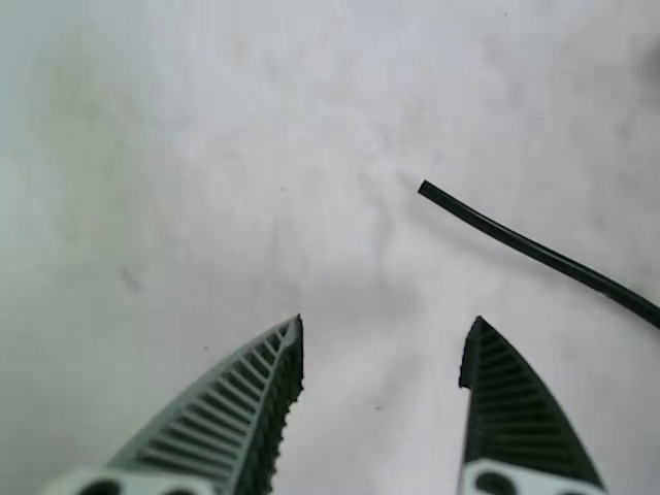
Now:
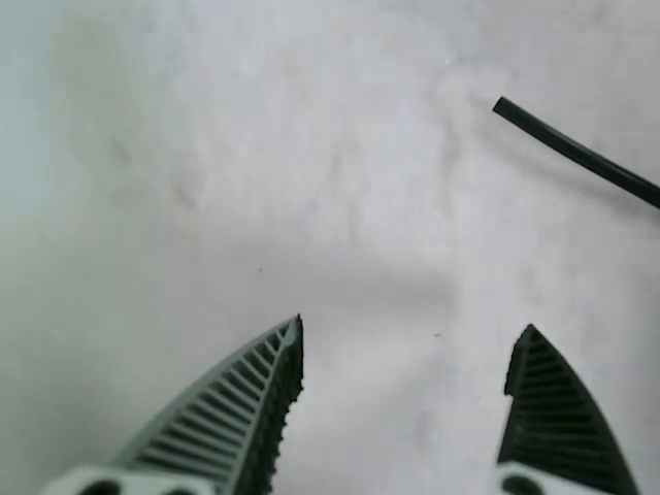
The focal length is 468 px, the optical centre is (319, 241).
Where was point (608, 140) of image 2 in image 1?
[524, 217]
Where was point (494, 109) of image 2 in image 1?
[419, 191]
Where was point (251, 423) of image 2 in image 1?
on the gripper
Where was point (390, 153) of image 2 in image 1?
[328, 230]
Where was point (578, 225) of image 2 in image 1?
[501, 294]
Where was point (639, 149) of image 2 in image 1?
[553, 225]
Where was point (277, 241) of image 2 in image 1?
[226, 312]
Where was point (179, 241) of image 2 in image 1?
[134, 314]
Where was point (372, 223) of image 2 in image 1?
[314, 294]
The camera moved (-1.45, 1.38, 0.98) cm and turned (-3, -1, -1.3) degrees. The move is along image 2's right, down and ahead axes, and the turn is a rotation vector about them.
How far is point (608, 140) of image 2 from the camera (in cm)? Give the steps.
In image 1: (524, 217)
Lens distortion: small
Without the rotation = (524, 217) rotated by (3, 1, 1.3) degrees = (535, 197)
Shift in x = 535 - 608 = -73 px
Pixels from centre = 535 - 319 = 216 px
Depth = (focal length * move right - pixels from centre * move ahead) / shift = (468 * (-1.45) - 216 * 0.98) / (-73) = (-678.6 - 211.68) / (-73) = -890.28 / (-73) = 12.2 cm
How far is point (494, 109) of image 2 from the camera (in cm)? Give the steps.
In image 1: (419, 191)
Lens distortion: small
Without the rotation = (419, 191) rotated by (3, 1, 1.3) degrees = (430, 168)
Shift in x = 430 - 494 = -64 px
Pixels from centre = 430 - 319 = 111 px
Depth = (focal length * move right - pixels from centre * move ahead) / shift = (468 * (-1.45) - 111 * 0.98) / (-64) = (-678.6 - 108.78) / (-64) = -787.38 / (-64) = 12.3 cm
